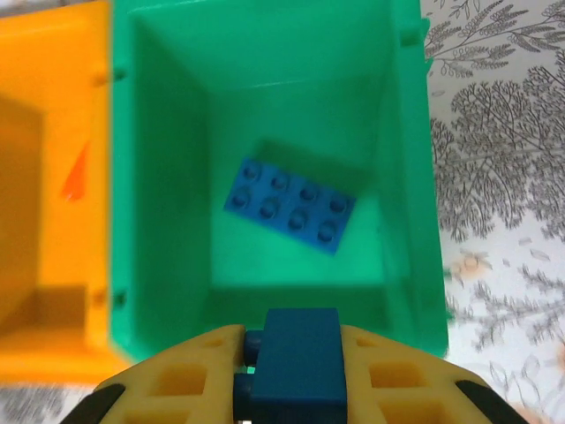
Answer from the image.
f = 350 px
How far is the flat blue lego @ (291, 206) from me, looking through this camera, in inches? 7.0 inches
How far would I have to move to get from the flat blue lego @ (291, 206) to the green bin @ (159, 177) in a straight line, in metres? 0.065 metres
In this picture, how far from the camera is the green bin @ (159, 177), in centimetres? 15.1 centimetres
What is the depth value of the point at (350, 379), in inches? 2.6 inches
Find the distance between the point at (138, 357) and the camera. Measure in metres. 0.136 metres
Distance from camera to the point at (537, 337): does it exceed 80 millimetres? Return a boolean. True
